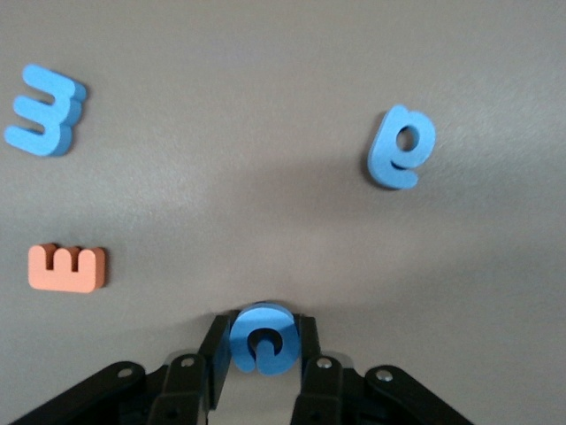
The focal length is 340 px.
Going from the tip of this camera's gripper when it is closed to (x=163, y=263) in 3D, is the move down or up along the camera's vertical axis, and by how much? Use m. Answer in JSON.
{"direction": "up", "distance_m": 0.040}

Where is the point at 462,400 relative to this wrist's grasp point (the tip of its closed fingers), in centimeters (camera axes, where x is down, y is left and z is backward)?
(2.7, -9.6, 0.0)

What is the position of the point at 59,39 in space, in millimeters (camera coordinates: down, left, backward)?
(-80, 102, -153)

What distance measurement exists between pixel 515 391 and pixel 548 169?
0.11 meters

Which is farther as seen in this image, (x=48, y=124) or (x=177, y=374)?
(x=48, y=124)

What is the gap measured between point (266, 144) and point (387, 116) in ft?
0.18

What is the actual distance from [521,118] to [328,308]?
0.12 m

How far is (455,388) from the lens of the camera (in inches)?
6.46

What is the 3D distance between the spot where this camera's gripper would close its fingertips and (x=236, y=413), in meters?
0.04

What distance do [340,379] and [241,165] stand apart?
0.318 ft

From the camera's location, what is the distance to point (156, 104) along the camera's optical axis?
15.5 centimetres

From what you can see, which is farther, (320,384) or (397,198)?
(397,198)

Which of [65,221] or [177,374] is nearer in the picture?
[177,374]

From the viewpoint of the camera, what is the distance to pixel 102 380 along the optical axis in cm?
10.5

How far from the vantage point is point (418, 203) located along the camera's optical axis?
0.16 metres

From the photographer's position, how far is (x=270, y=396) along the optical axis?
0.17 m

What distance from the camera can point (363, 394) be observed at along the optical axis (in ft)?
0.35

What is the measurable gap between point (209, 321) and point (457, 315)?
0.12m

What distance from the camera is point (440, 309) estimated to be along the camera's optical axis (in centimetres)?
16.1

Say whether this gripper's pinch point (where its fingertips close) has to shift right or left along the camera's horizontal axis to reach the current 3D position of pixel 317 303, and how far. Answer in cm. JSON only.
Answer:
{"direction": "right", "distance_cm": 2.6}

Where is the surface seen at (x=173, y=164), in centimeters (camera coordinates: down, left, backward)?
(-2.4, 5.1, -15.7)

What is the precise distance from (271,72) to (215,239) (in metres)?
0.08

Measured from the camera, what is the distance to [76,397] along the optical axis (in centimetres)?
9.7

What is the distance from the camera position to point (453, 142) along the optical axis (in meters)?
0.15

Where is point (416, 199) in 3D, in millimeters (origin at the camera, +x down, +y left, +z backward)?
(-8, -60, -157)
